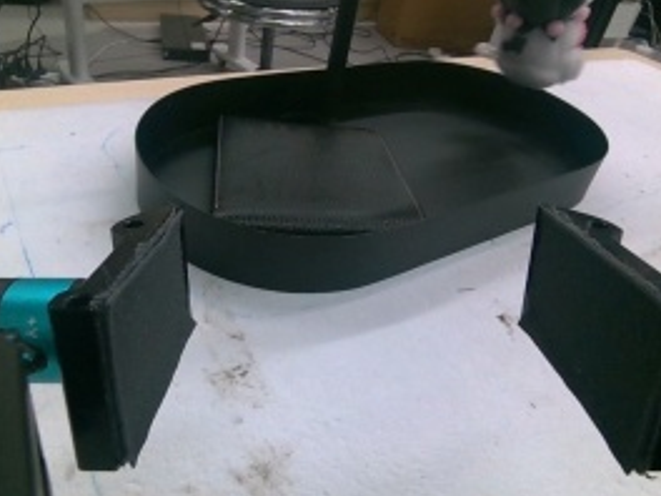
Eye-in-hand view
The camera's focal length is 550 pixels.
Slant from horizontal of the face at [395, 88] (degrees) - 76°
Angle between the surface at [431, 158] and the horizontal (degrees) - 2°
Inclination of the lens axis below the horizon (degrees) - 37°
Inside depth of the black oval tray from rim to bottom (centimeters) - 3 cm
